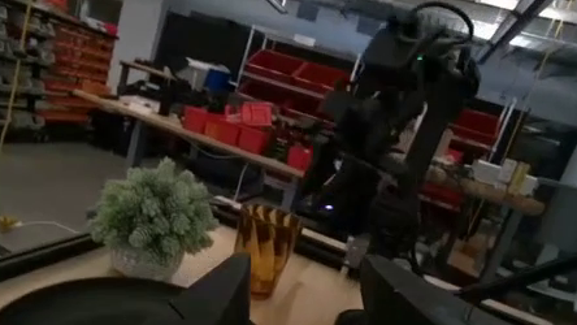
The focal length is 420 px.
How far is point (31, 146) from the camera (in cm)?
443.0
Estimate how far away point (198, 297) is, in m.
0.078
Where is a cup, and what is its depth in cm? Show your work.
Pixel: (267, 225)
Edge pixels: (236, 242), (287, 261)
Size in the image = √((287 − 236)² + (261 − 242)²) = 54 px
True size ≈ 7.4 cm
Distance from the camera = focal length × true size / size in the image = 420 × 7.4 / 54 = 57.6 cm
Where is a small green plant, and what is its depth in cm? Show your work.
Pixel: (155, 217)
Edge pixels: (103, 188), (208, 231)
Size in the image = √((208 − 103)² + (231 − 188)²) = 113 px
True size ≈ 13.2 cm
Distance from the camera = focal length × true size / size in the image = 420 × 13.2 / 113 = 49.1 cm
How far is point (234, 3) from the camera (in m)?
5.255
